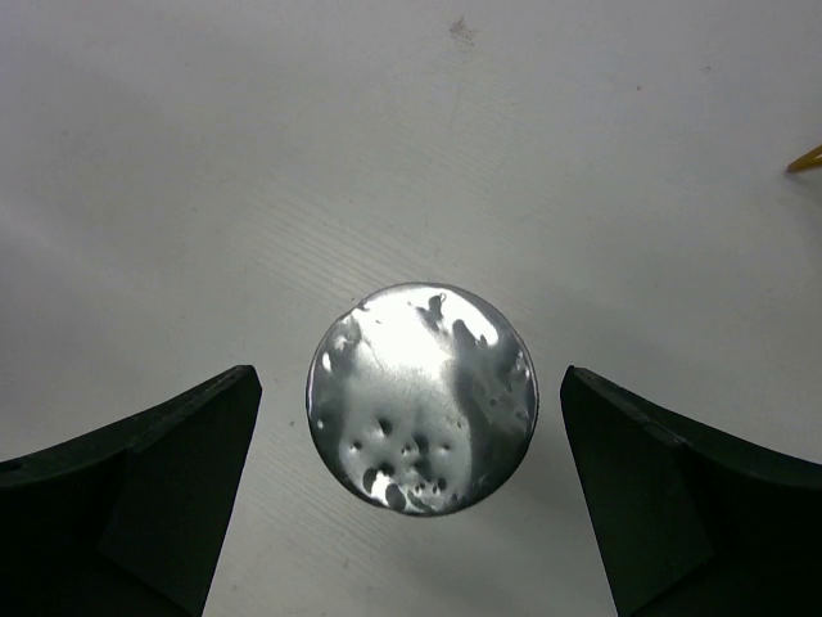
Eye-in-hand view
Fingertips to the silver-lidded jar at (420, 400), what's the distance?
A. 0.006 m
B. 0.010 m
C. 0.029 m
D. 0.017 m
C
